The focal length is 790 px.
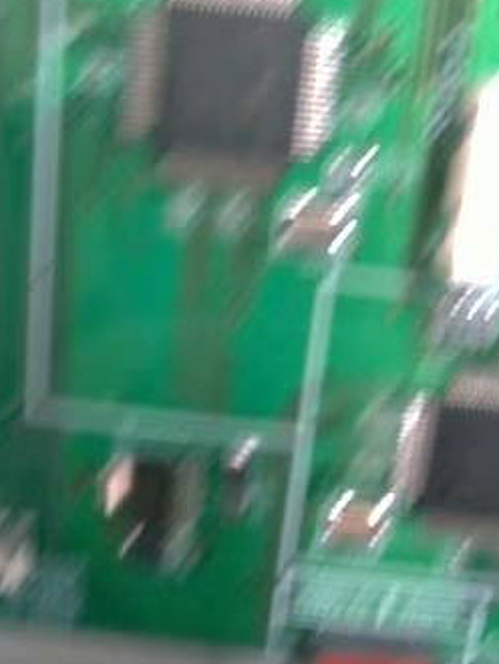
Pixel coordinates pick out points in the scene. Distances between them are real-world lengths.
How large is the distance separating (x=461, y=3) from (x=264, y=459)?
0.04m

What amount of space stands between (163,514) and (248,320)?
0.056 ft

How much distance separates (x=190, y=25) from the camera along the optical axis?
0.05 metres

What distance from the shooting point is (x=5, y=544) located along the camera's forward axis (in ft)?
0.21

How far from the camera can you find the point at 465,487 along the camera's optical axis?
0.06m

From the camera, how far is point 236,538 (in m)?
0.06

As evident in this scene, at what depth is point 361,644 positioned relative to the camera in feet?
0.20

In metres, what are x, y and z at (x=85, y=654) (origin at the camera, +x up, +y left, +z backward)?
(-0.028, 0.014, -0.066)

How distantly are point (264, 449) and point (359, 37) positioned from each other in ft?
0.10

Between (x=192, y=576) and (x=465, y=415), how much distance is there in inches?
0.99

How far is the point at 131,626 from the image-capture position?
0.214ft

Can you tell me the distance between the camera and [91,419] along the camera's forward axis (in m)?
0.06

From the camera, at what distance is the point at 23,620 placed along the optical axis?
65mm

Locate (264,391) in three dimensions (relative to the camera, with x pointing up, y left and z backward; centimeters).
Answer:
(-0.5, -0.1, -6.0)

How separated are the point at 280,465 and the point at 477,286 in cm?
2.0

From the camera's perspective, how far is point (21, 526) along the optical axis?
6.3 centimetres

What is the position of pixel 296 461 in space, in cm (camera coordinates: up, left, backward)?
(-1.0, -0.4, -6.1)

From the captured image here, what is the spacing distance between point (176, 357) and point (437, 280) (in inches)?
0.78
